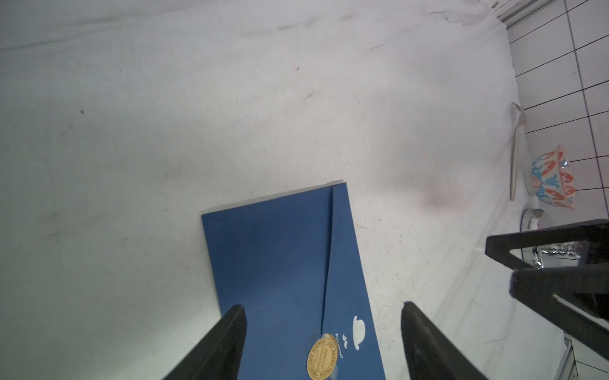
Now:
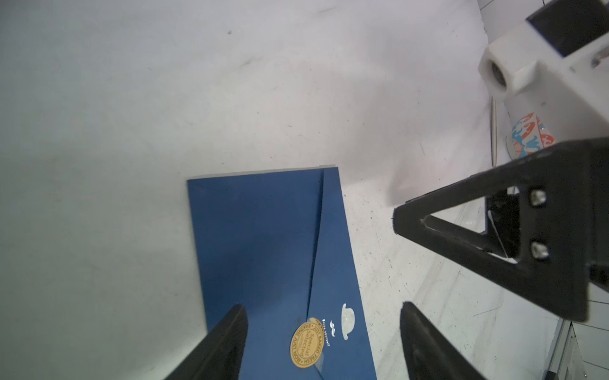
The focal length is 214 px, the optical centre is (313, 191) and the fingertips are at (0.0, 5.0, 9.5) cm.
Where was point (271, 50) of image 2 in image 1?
[329, 84]
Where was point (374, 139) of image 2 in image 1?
[407, 168]
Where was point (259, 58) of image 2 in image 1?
[319, 91]
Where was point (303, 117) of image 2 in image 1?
[350, 146]
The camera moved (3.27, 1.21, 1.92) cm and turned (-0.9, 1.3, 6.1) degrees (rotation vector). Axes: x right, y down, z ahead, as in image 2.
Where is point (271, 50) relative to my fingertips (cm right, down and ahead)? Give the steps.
Match in image 1: (329, 84)
Lens distortion: small
Corrected for the turn = (329, 84) rotated by (0.9, -1.3, -6.1) degrees = (313, 79)
Shift in x = 313 - 271 = 42 px
Pixels from centre = 313 - 313 = 0 px
Depth = (focal length * move right - pixels from centre * move ahead) / shift = (214 * 3.27 - 0 * 1.92) / 42 = (699.78 - 0) / 42 = 699.78 / 42 = 16.7 cm
Right of the camera ~ -3.4 cm
Down from the camera ~ -10.3 cm
Offset = (right, down, depth) - fingertips = (-3.4, -10.3, 16.7) - (0.0, 5.0, 9.5) = (-3.4, -15.3, 7.2) cm
Between the fingers? no
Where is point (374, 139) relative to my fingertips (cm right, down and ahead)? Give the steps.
Match in image 1: (407, 168)
Lens distortion: small
Corrected for the turn = (407, 168) rotated by (0.9, -1.3, -6.1) degrees = (398, 155)
Shift in x = 398 - 374 = 24 px
Pixels from centre = 398 - 313 = 85 px
Depth = (focal length * move right - pixels from centre * move ahead) / shift = (214 * 3.27 - 85 * 1.92) / 24 = (699.78 - 163.2) / 24 = 536.58 / 24 = 22.4 cm
Right of the camera ~ 6.3 cm
Down from the camera ~ -5.1 cm
Offset = (right, down, depth) - fingertips = (6.3, -5.1, 22.4) - (0.0, 5.0, 9.5) = (6.3, -10.1, 12.9) cm
Between the fingers? no
